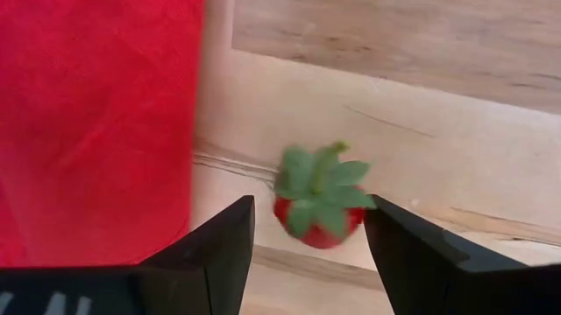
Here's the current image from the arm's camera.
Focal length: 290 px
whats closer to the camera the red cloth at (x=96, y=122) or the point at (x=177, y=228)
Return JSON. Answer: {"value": "red cloth at (x=96, y=122)"}
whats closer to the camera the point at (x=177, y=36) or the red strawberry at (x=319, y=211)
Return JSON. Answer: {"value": "point at (x=177, y=36)"}
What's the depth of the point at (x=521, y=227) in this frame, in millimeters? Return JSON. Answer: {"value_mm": 121}
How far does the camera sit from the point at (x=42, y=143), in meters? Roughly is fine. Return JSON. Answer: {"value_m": 0.08}
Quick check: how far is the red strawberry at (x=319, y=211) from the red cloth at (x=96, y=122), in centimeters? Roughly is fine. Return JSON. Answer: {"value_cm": 8}
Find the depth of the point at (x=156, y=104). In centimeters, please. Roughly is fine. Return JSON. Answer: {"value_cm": 9}
